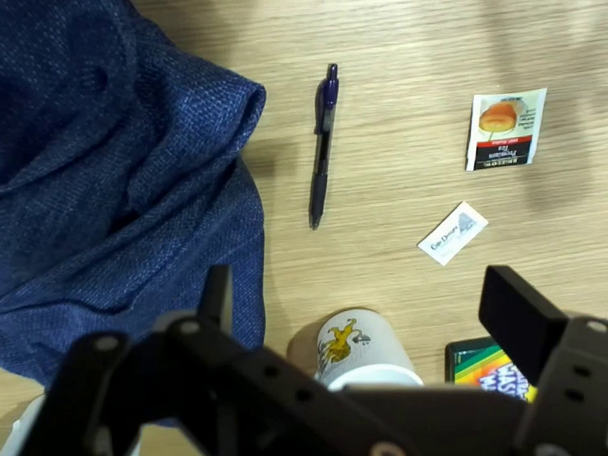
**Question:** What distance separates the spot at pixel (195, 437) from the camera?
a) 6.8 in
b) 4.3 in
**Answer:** b

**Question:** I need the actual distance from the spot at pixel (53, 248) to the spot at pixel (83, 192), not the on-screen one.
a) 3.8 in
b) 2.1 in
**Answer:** b

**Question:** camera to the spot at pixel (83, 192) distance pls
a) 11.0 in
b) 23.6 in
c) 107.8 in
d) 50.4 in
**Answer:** a

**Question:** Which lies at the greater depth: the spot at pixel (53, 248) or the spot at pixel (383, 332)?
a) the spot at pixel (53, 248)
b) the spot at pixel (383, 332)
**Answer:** b

